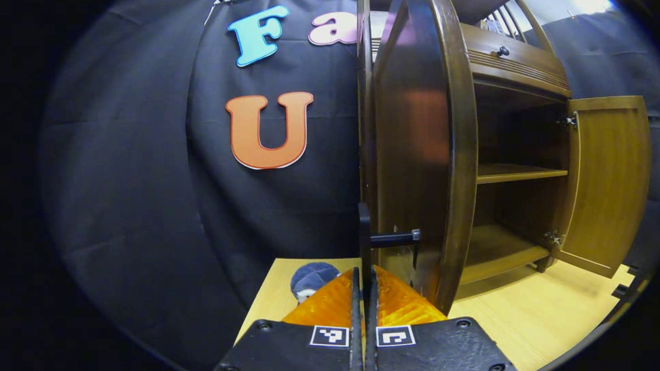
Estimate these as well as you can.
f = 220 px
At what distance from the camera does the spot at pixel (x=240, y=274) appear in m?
about 0.788 metres

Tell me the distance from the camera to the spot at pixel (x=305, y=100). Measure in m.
about 0.681 metres

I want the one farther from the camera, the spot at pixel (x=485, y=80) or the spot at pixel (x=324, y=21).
the spot at pixel (x=324, y=21)

